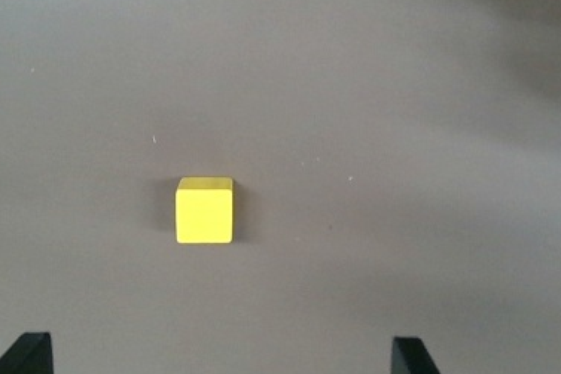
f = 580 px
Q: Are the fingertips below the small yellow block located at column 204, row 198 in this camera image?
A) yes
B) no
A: A
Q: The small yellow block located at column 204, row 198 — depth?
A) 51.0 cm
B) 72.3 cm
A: A
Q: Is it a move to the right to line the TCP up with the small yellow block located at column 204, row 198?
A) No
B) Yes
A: A
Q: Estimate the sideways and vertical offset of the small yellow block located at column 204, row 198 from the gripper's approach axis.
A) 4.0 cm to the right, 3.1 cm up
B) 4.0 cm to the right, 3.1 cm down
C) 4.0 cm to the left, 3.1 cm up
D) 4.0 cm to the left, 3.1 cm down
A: D
